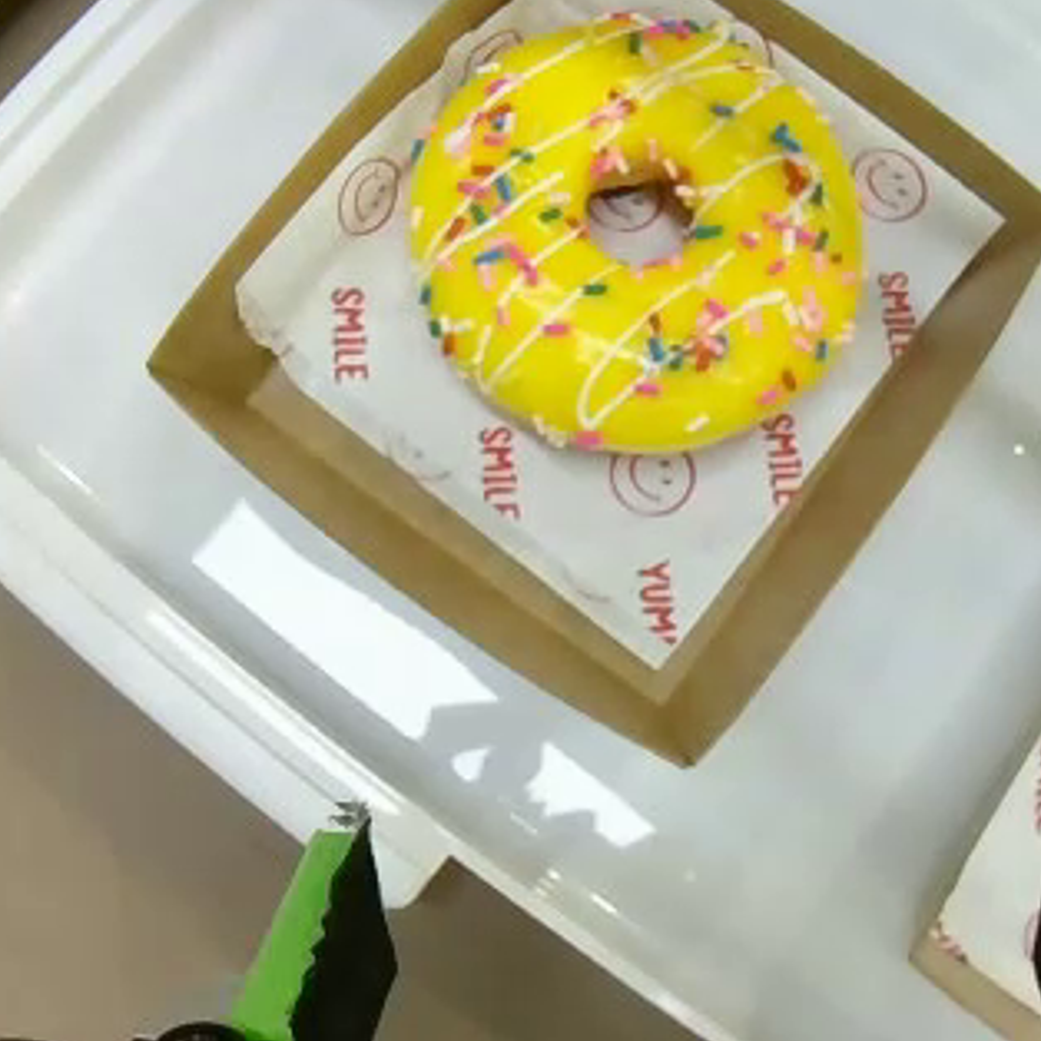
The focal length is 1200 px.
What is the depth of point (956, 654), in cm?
25.1
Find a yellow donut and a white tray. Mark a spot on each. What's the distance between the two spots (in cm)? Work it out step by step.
Yellow donut: at (611, 353), depth ≈ 22.0 cm
White tray: at (757, 883), depth ≈ 23.9 cm
Offset in the image plane ≈ 11.0 cm
Depth offset = 23.9 - 22.0 = 1.9 cm
Straight-line distance = √(offset in the image plane² + depth offset²) = √(11.0² + 1.9²) = 11.2 cm
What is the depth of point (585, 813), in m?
0.237
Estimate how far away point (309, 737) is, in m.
0.217
